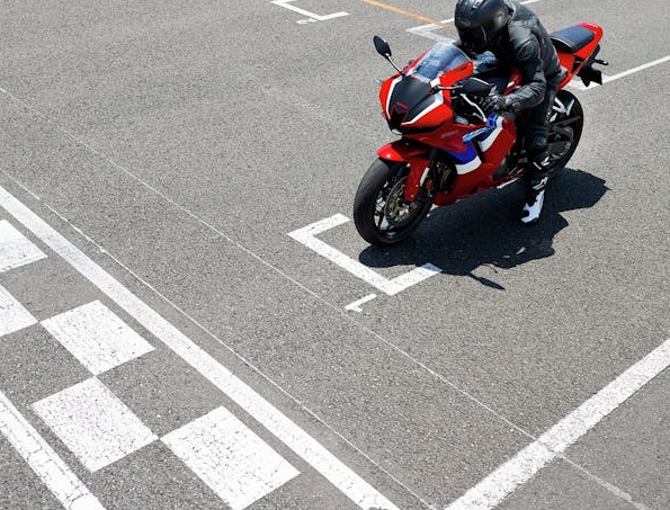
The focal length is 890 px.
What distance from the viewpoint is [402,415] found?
17.2 feet

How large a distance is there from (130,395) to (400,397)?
63.8 inches

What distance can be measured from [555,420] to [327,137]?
440 centimetres

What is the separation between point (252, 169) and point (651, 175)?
3.81 metres

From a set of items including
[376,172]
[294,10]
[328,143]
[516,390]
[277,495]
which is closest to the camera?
[277,495]

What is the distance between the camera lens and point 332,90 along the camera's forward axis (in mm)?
10040

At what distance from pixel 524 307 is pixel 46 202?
12.9 ft

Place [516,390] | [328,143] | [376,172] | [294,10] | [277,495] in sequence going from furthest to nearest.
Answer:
[294,10] > [328,143] > [376,172] > [516,390] > [277,495]

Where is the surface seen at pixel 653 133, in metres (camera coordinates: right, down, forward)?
(3.41, -1.30, 9.47)

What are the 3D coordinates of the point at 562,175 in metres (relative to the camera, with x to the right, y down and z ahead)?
(2.19, -0.77, 8.51)

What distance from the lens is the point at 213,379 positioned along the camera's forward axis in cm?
541

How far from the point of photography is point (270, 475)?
4.74 meters

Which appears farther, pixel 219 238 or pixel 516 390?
pixel 219 238

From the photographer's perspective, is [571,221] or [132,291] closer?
[132,291]

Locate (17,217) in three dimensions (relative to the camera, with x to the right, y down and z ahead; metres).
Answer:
(-2.52, -0.30, 7.04)

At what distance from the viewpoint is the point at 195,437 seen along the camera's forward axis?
195 inches

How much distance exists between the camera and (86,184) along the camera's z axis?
7.64 meters

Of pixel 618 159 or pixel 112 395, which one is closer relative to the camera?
pixel 112 395

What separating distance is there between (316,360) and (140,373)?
1.10 metres

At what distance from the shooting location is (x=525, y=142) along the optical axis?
7.42 meters

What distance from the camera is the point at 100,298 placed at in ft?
20.1

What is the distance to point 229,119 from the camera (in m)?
9.08

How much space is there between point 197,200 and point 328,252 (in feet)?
4.41
